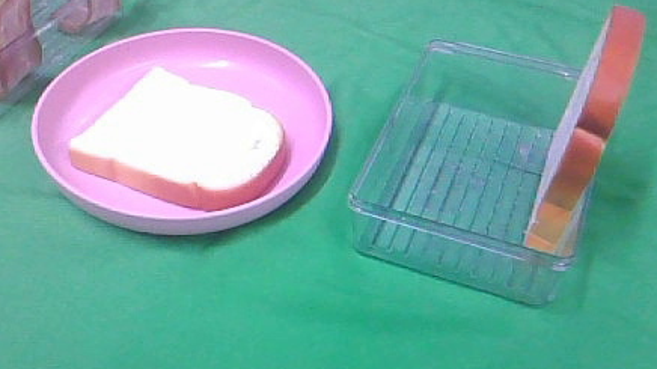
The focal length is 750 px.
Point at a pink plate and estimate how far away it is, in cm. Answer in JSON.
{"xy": [249, 65], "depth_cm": 58.8}
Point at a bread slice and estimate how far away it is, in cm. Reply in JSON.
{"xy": [189, 143], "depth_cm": 50.3}
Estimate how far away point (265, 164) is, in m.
0.497
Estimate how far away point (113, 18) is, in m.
0.652
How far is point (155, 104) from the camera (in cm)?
53.0
